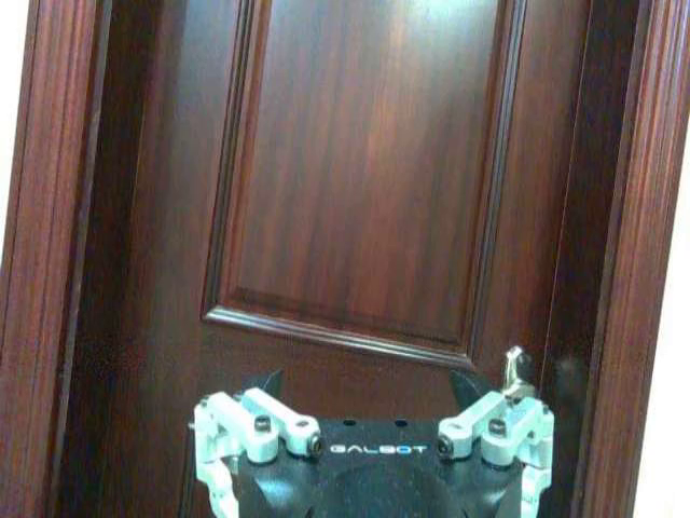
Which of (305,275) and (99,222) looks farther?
(305,275)

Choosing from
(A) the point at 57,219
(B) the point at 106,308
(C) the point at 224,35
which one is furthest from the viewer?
(C) the point at 224,35

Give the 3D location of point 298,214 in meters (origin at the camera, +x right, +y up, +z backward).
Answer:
(-0.077, 0.059, -0.558)

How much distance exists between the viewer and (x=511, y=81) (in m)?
0.585

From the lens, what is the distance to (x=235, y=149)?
1.791ft

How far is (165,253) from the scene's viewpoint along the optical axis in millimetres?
533

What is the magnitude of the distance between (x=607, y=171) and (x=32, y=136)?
29.85 inches

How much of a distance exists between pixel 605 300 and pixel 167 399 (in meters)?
0.652

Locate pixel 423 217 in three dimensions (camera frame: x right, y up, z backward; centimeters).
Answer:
(12.4, 5.7, -57.6)

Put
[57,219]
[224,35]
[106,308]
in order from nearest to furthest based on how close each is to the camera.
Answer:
[57,219] → [106,308] → [224,35]

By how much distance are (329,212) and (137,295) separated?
11.80 inches

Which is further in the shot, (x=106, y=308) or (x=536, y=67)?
(x=536, y=67)

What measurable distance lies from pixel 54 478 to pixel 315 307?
363 millimetres

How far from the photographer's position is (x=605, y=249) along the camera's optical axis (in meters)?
0.507

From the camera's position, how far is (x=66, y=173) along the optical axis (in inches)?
16.60

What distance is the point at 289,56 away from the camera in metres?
0.553

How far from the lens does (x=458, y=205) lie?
0.581 meters

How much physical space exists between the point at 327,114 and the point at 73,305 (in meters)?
0.391

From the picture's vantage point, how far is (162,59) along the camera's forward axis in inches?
20.54

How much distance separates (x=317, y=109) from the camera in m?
0.559

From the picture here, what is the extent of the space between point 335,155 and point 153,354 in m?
0.358

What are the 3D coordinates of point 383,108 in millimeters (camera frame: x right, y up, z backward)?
(58, 187, -568)
